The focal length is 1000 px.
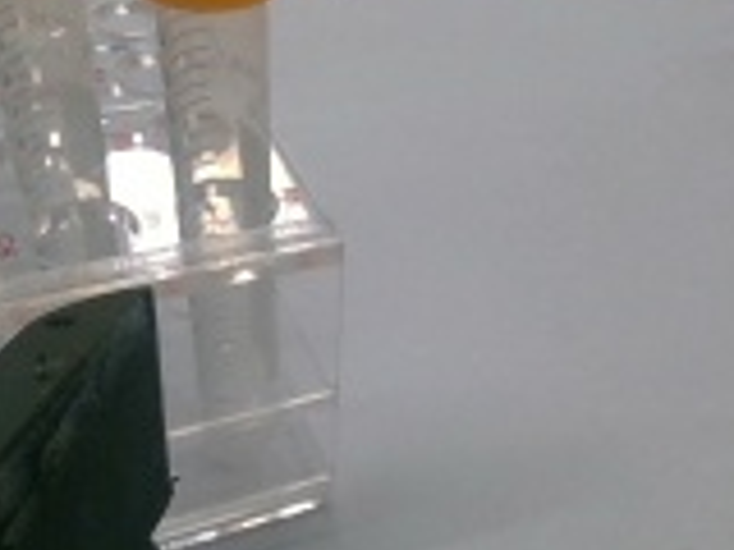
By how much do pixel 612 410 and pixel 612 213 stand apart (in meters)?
0.08

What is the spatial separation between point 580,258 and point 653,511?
0.285 ft

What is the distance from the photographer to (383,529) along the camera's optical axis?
209 millimetres

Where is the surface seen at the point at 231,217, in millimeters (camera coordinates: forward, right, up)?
(171, -22, 9)

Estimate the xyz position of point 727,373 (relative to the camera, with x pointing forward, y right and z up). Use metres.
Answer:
(0.250, 0.093, -0.025)

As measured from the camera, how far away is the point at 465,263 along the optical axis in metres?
0.28

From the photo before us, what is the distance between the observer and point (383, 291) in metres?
0.27

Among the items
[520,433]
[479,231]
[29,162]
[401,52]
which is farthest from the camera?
[401,52]

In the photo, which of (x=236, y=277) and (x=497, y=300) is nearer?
(x=236, y=277)

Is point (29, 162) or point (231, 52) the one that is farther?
point (29, 162)

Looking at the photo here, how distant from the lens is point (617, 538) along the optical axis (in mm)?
210

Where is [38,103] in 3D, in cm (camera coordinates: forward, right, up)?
(17.1, -5.4, 2.8)

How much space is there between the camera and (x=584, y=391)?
242 mm

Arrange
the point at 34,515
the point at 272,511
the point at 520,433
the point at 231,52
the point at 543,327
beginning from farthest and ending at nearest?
the point at 543,327
the point at 520,433
the point at 272,511
the point at 231,52
the point at 34,515

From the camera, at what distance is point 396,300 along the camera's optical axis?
0.26m

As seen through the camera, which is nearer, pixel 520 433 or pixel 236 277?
pixel 236 277

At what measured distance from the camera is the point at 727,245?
29.1 centimetres

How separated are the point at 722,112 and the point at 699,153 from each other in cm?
3.0

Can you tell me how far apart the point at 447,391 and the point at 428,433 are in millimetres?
14

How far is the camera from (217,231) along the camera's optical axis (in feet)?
0.55

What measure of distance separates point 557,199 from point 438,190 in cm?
3.6

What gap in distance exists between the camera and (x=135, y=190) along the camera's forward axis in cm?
17.6

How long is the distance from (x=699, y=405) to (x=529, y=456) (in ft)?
0.16
